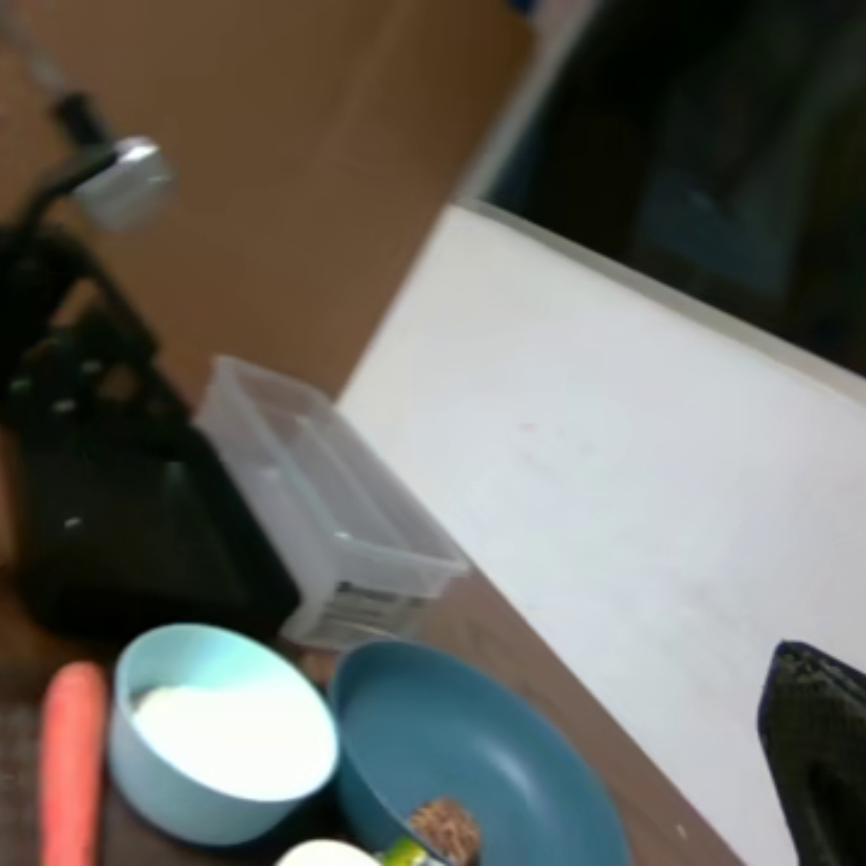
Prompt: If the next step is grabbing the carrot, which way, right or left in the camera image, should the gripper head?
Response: left

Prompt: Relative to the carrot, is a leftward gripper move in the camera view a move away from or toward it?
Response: toward

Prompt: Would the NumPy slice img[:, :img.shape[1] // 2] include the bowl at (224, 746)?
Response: yes

